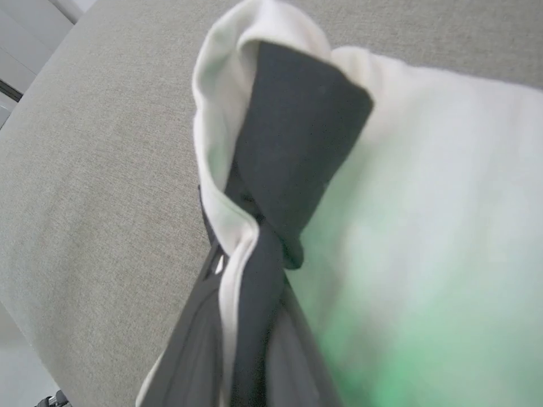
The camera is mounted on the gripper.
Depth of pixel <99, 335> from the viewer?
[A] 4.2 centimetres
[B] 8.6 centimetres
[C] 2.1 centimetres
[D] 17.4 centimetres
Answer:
[D] 17.4 centimetres
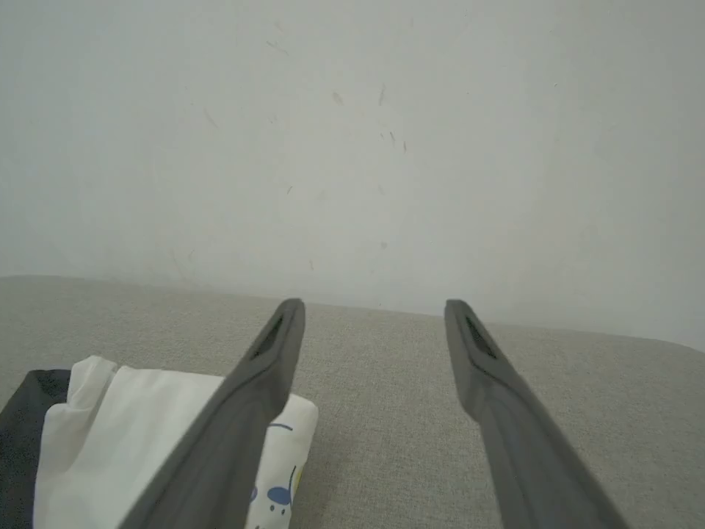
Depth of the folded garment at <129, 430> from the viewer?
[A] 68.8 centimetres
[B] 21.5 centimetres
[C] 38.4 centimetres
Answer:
[B] 21.5 centimetres
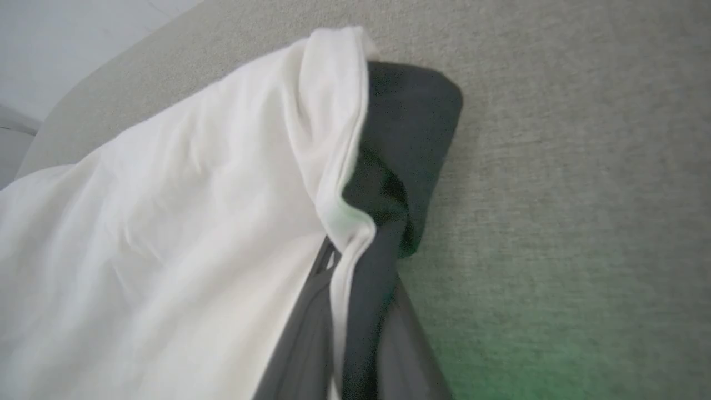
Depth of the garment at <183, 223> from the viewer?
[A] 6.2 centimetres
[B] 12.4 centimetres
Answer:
[B] 12.4 centimetres
